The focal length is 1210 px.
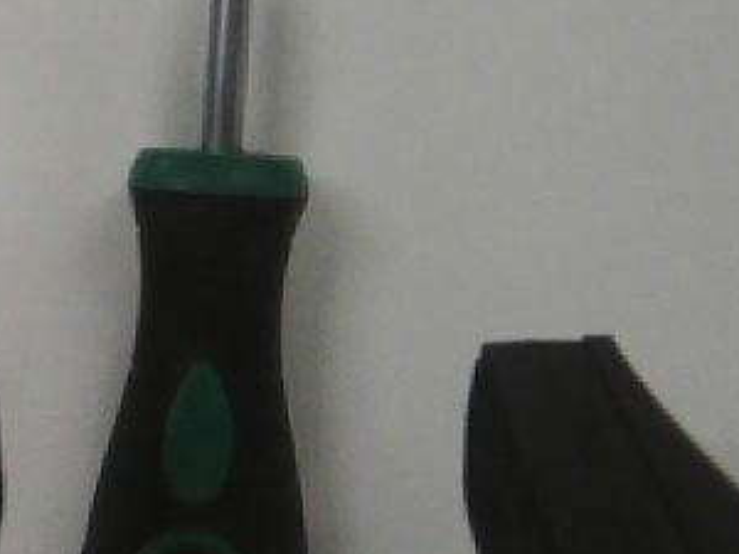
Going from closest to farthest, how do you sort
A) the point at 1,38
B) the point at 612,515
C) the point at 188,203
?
the point at 612,515 < the point at 188,203 < the point at 1,38

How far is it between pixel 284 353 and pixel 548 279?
4.3cm

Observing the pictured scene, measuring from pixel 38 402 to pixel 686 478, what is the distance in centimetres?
12.6

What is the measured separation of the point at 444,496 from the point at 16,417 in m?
0.068

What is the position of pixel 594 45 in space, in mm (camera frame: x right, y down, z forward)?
(35, -36, 192)

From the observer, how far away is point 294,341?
0.636 feet

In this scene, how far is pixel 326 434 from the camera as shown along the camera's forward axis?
7.72 inches

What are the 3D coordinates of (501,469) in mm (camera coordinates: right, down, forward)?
(10, 15, 101)

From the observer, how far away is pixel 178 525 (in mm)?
158

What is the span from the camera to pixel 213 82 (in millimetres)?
180

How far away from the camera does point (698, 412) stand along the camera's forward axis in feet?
0.654

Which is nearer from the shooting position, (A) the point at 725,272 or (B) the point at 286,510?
(B) the point at 286,510

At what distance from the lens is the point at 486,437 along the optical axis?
0.351 feet

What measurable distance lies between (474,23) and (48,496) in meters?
0.100

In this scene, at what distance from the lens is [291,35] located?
0.188m

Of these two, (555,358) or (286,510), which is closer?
(555,358)

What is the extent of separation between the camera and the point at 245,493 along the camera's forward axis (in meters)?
0.161

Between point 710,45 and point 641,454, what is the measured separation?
4.57 inches

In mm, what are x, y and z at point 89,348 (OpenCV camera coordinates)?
(-44, 11, 192)

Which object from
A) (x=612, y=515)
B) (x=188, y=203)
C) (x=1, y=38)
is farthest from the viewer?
(x=1, y=38)

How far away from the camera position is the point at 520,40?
191mm

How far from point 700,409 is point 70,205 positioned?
0.103 meters
